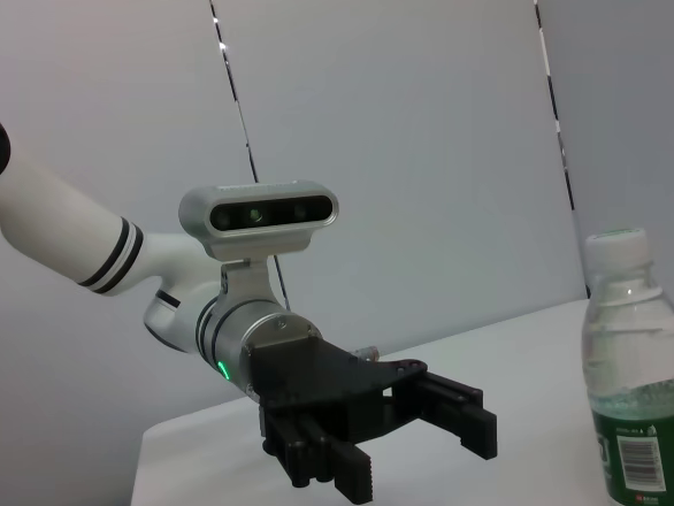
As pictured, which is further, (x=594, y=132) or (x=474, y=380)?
(x=594, y=132)

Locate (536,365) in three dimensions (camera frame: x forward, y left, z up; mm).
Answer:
(728, -210, -118)

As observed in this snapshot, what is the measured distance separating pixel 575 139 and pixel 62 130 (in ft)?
2.033

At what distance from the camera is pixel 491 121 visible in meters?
0.901

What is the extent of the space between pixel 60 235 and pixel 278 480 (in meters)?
0.269

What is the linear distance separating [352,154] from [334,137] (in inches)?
1.24

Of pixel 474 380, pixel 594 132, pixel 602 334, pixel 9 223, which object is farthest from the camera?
pixel 594 132

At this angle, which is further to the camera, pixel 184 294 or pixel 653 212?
pixel 653 212

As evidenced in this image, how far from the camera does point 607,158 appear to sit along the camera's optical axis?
2.703ft

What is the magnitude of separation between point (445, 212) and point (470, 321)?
5.91 inches

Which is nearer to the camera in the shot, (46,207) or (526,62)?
(46,207)

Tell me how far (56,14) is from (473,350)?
0.614 meters

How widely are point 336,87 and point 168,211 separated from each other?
0.836ft

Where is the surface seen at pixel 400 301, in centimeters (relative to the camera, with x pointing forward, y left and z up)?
(90.4, -8.3, -6.4)

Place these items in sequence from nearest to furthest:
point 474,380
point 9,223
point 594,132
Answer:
point 9,223, point 474,380, point 594,132

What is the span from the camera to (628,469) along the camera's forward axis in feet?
1.246

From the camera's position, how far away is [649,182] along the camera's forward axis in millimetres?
761

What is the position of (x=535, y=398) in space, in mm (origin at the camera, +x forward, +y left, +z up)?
(642, -184, -135)

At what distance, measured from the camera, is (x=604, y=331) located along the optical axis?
0.381 meters

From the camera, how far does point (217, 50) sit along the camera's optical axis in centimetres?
83.9

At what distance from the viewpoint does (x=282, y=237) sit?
42.3 centimetres

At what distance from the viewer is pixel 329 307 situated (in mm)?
890

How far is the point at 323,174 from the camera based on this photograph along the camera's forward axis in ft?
2.865
